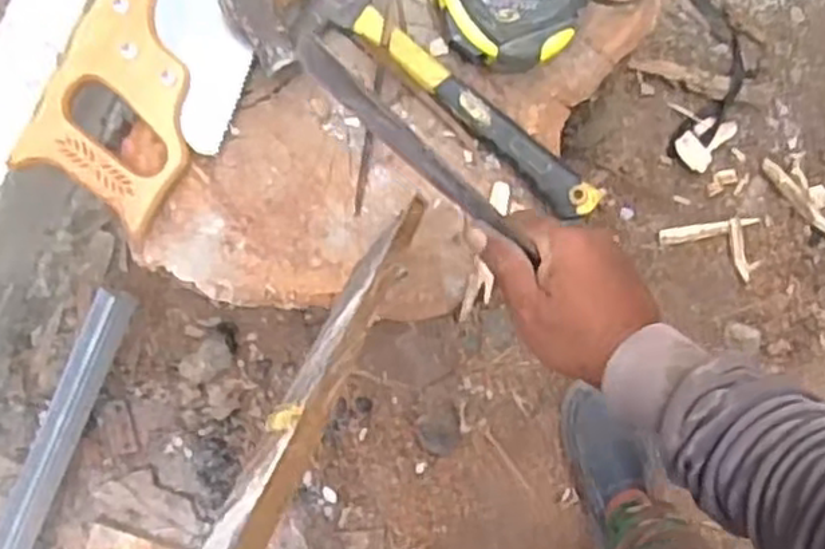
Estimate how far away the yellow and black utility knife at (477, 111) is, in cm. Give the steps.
Opposite edges: (353, 20), (590, 213)
Actual size across the line of sight ≈ 22.5 cm
Size in pixels = sqrt((590 - 353)^2 + (213 - 20)^2) = 306 px
Focal length ≈ 880 px
Distance = focal length * actual size / size in pixels = 880 * 22.5 / 306 = 64.7 cm
